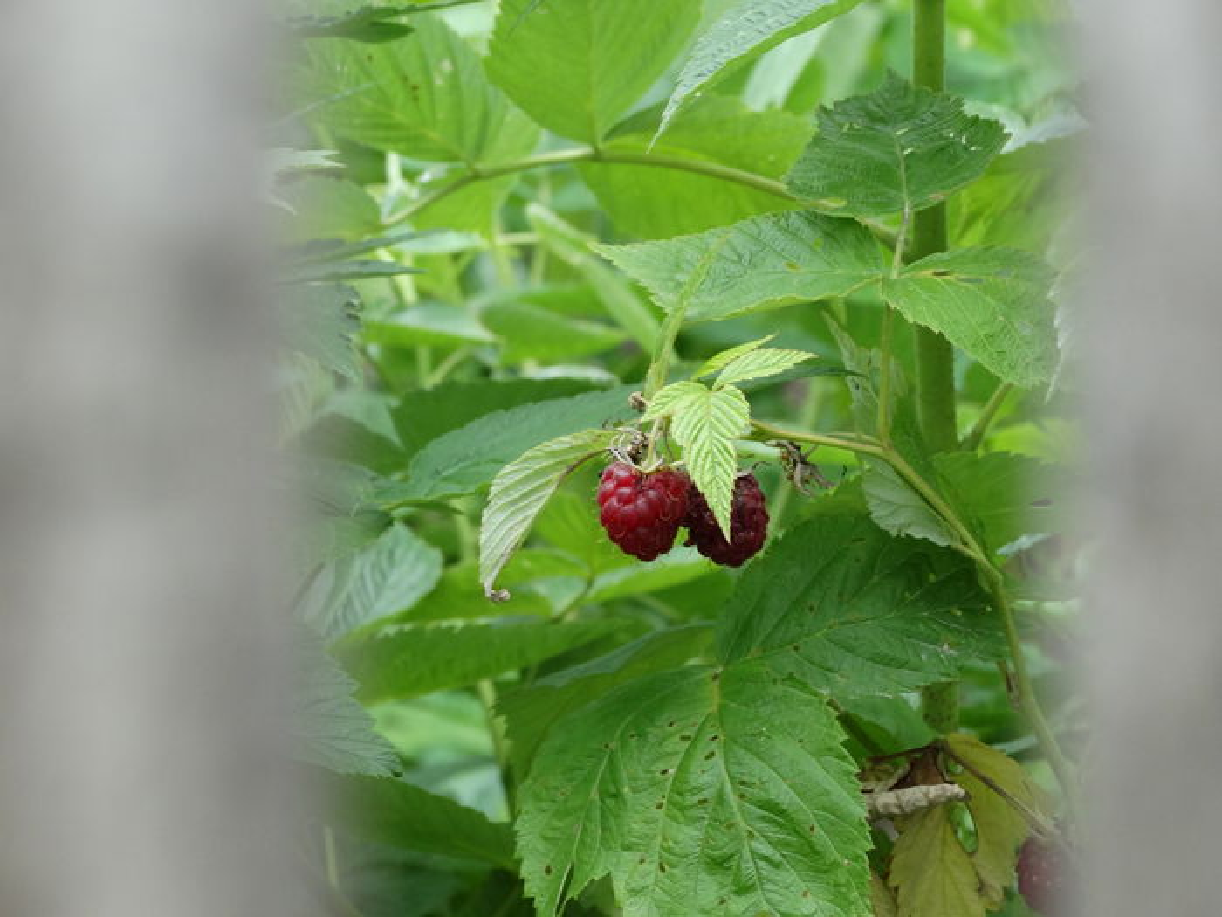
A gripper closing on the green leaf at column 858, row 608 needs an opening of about 1.5 in.
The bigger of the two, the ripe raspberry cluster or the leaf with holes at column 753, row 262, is the leaf with holes.
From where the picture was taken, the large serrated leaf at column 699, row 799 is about 19.7 in away.
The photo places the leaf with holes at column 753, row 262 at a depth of 20.0 in.
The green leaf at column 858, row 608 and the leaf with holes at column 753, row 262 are 3.2 in apart.
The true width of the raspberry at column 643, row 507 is 0.7 in.
